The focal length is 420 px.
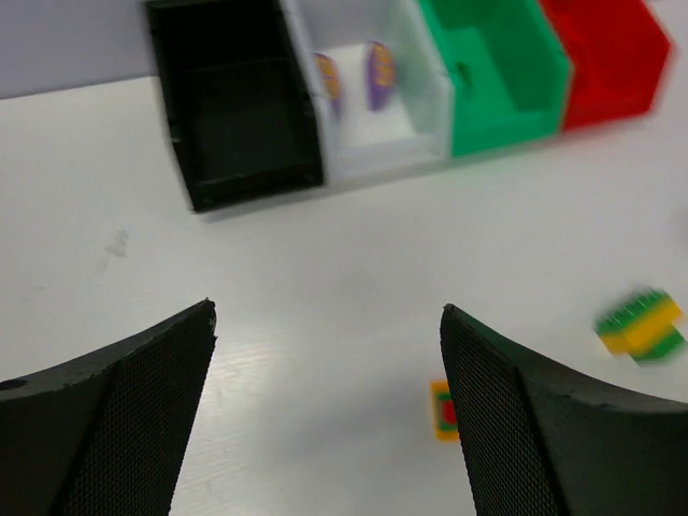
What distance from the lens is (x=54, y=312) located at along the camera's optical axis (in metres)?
0.351

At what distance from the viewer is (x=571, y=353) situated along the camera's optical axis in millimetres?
386

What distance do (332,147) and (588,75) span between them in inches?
13.30

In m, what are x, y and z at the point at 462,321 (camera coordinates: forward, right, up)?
(0.122, 0.035, -0.018)

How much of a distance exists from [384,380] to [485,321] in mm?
109

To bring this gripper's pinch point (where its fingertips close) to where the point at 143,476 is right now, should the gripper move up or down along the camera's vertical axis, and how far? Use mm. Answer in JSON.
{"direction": "down", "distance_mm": 33}

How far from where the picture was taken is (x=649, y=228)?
43.5 centimetres

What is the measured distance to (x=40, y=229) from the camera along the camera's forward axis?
370 mm

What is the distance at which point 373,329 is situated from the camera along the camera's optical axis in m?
0.374

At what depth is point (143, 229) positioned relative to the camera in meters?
0.380

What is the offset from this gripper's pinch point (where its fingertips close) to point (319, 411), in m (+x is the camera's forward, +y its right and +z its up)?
(0.200, -0.013, -0.108)

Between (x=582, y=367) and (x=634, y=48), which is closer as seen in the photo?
(x=582, y=367)

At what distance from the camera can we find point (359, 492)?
0.335 meters

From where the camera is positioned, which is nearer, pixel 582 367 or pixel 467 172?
pixel 582 367

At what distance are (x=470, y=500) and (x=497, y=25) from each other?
1.541ft

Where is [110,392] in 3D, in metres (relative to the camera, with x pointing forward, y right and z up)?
(0.083, -0.047, -0.026)

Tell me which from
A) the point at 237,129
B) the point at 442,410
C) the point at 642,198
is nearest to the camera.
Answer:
the point at 442,410

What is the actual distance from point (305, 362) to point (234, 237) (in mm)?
131

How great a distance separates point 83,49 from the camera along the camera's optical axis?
0.382 m

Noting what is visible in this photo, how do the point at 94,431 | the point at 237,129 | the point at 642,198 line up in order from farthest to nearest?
1. the point at 642,198
2. the point at 237,129
3. the point at 94,431

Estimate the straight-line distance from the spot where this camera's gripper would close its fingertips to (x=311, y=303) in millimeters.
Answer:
228

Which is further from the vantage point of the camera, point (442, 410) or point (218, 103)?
point (218, 103)

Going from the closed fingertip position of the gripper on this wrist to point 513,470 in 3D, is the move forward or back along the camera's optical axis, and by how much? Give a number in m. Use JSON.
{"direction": "back", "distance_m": 0.065}

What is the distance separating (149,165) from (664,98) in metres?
0.579

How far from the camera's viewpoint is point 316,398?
0.352 meters

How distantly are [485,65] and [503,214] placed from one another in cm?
18.2

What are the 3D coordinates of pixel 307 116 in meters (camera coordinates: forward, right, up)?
(0.344, -0.028, 0.118)
